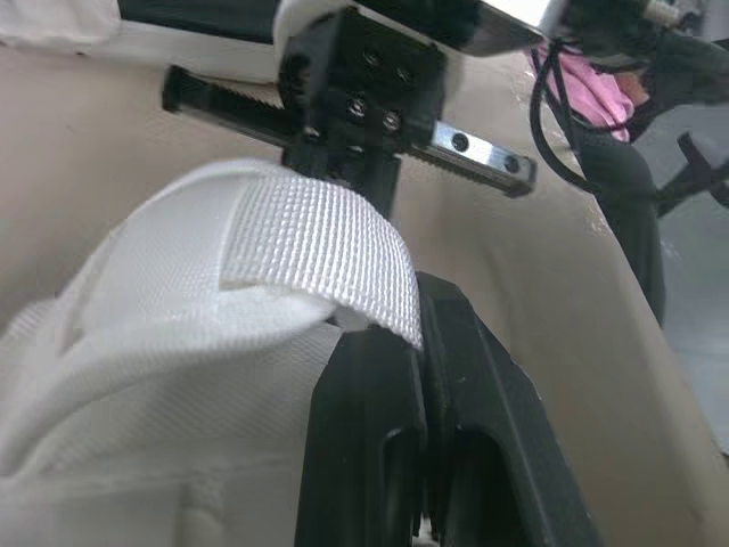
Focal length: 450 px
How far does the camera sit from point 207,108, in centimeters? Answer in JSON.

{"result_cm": 14.4}

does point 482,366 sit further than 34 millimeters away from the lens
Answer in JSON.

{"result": true}

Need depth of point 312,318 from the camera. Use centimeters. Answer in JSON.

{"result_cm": 6.4}

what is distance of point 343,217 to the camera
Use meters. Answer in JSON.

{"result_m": 0.071}

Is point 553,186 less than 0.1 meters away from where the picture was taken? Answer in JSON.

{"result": false}

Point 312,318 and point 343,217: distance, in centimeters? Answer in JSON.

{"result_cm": 1.7}

